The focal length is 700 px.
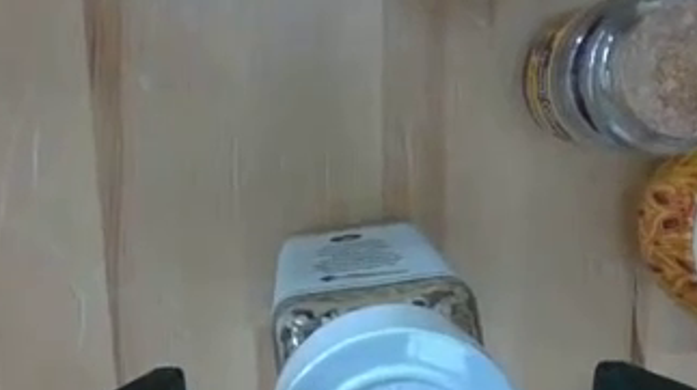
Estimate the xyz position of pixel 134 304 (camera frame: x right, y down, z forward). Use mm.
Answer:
(-68, 35, 216)

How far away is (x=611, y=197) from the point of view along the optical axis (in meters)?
0.220

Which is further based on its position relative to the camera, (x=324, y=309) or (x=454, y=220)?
(x=454, y=220)

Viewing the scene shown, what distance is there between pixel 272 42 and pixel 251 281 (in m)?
0.072

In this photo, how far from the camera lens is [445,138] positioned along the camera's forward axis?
214 millimetres

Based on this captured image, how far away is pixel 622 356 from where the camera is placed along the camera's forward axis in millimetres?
227

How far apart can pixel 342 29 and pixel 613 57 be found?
0.259 ft

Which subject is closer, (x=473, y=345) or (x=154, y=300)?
(x=473, y=345)

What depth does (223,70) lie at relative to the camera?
0.681ft

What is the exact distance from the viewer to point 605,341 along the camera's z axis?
0.740 feet

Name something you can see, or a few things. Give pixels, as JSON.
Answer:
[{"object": "small clear glass jar", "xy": [639, 67]}]

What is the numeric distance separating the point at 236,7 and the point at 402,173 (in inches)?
2.69

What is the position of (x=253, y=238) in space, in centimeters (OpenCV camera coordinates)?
(-2.9, 1.3, 21.5)

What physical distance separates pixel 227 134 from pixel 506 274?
3.79 inches

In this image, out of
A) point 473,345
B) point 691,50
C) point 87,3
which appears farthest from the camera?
point 87,3

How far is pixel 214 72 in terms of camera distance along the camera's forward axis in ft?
0.681

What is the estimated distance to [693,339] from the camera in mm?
227

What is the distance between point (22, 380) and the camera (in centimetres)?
21.7
